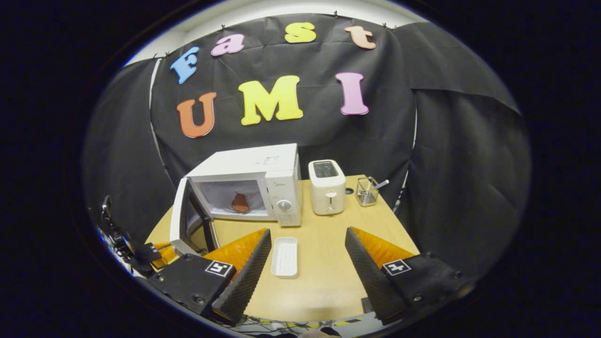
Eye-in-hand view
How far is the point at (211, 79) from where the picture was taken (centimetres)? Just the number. 61.5
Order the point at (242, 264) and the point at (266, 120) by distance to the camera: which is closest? point at (242, 264)
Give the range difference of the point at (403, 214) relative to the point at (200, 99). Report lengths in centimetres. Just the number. 37.6
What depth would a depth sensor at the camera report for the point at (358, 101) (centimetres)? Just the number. 75.4
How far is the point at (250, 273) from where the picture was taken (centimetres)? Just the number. 7.4
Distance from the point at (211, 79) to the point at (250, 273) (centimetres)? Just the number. 104.5
